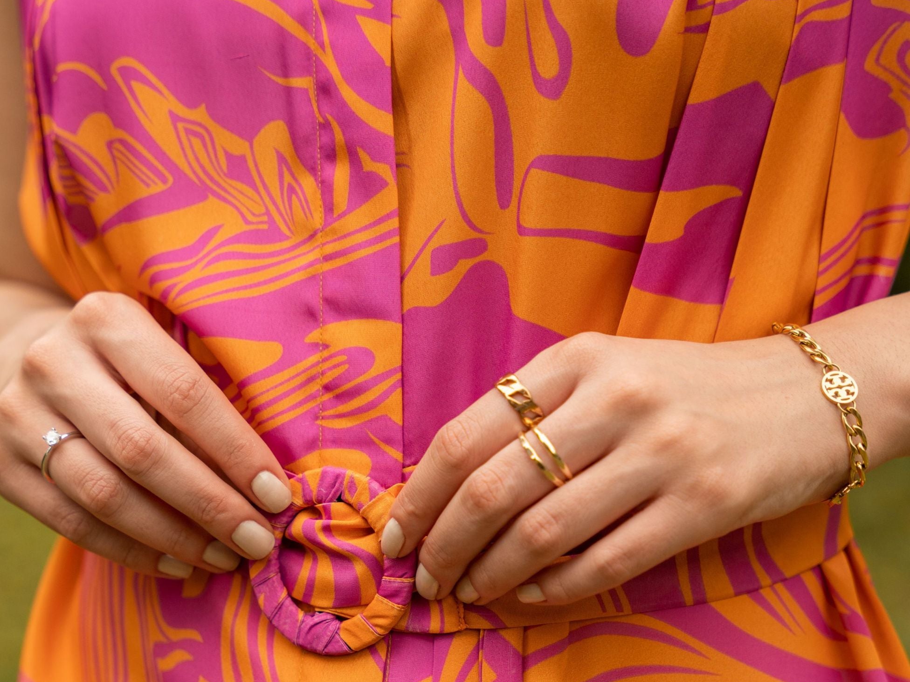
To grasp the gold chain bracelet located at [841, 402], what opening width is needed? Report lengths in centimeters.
about 0.9 cm
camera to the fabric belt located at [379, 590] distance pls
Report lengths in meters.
about 0.777 m
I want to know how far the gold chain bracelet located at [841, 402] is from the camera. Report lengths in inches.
about 29.7 in
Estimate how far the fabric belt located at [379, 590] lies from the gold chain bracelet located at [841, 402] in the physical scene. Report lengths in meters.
about 0.175 m
